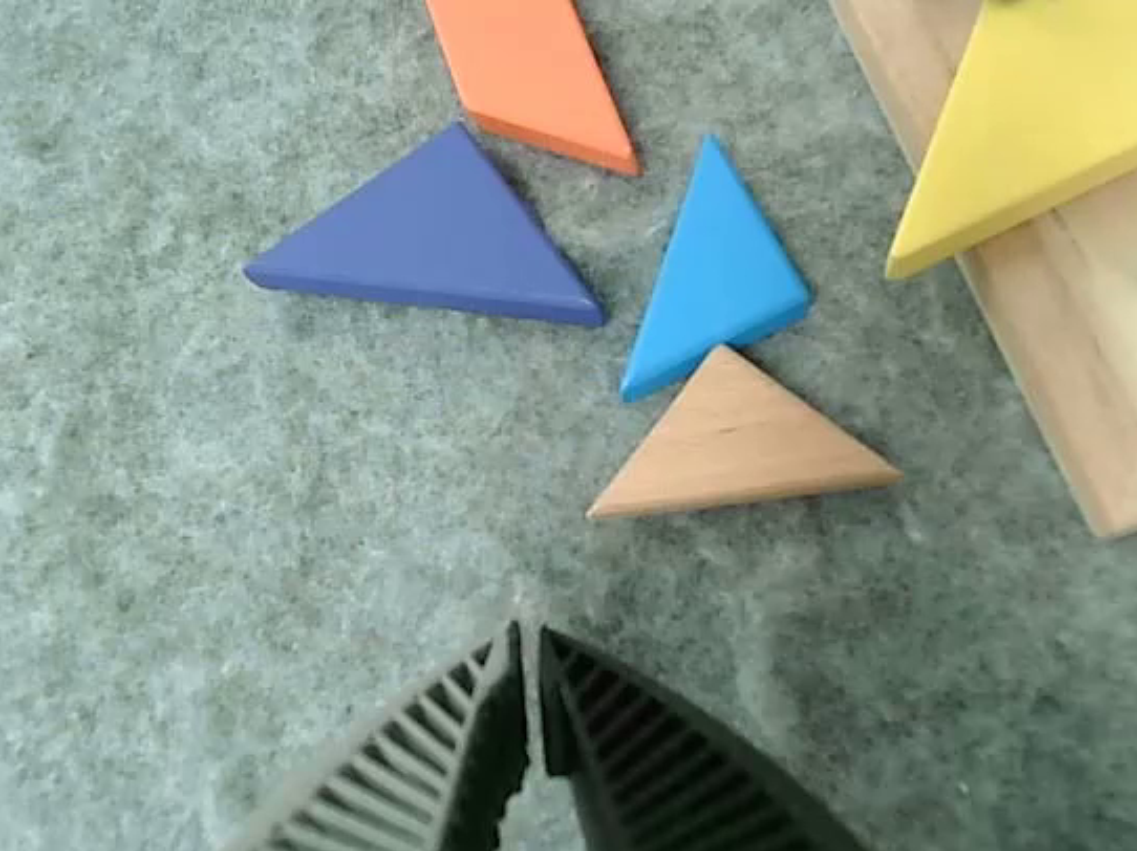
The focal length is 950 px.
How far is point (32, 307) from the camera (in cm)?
18.1
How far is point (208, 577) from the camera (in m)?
0.163
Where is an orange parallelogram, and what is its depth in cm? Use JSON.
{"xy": [529, 74], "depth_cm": 16.8}
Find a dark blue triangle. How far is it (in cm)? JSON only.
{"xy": [435, 229], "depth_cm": 16.0}
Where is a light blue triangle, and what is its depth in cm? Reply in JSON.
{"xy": [720, 269], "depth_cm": 15.2}
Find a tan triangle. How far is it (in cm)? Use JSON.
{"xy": [741, 445], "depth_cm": 14.4}
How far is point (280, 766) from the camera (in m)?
0.155
